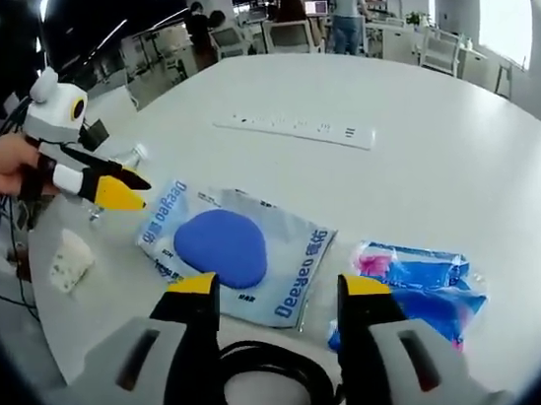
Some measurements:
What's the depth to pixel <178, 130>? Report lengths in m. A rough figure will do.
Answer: approximately 0.41 m
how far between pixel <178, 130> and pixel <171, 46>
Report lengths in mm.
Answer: approximately 4943 mm
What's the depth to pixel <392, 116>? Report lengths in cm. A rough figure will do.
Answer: approximately 31 cm
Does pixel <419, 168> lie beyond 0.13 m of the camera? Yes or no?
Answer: yes
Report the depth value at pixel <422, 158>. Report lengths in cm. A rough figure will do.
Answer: approximately 24 cm
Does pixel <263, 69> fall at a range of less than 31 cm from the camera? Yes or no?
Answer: no
